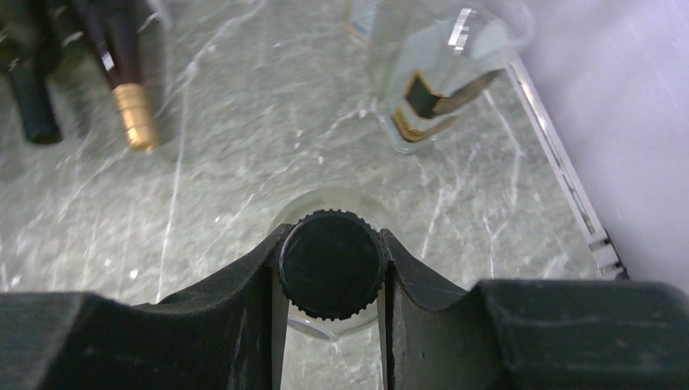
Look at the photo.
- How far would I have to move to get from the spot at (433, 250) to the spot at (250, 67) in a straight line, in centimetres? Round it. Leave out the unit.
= 30
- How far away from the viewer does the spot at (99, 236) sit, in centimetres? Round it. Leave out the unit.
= 36
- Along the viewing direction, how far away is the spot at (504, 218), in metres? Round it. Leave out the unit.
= 0.40
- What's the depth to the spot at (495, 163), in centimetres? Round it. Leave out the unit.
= 41
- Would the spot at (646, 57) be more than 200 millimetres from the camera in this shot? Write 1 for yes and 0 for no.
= 1
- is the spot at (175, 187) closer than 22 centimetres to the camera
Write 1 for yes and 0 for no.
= 0
